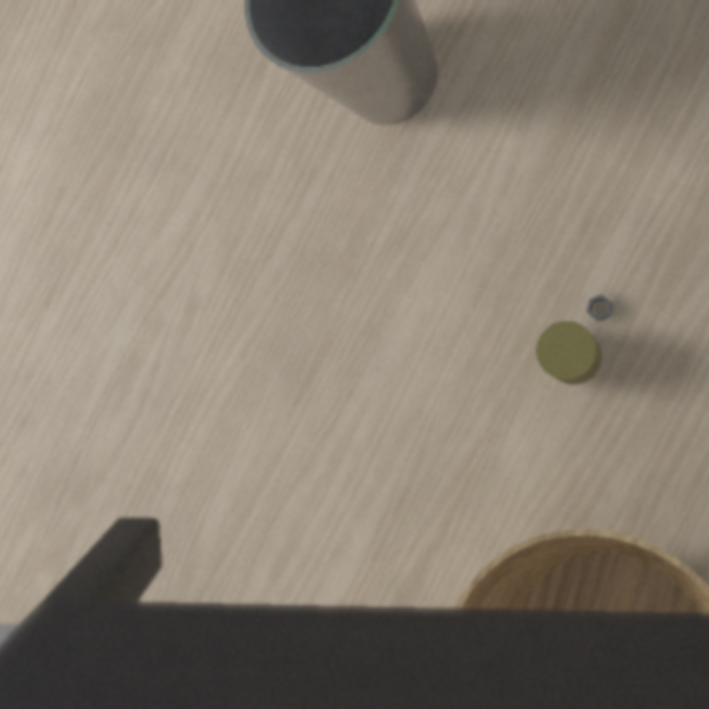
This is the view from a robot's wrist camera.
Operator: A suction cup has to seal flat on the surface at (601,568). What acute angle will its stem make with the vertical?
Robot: ~0°.
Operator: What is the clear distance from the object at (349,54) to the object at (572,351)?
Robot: ~6.3 inches.
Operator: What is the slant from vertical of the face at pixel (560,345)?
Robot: ~90°.
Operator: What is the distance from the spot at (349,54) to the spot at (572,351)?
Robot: ~9.5 inches.
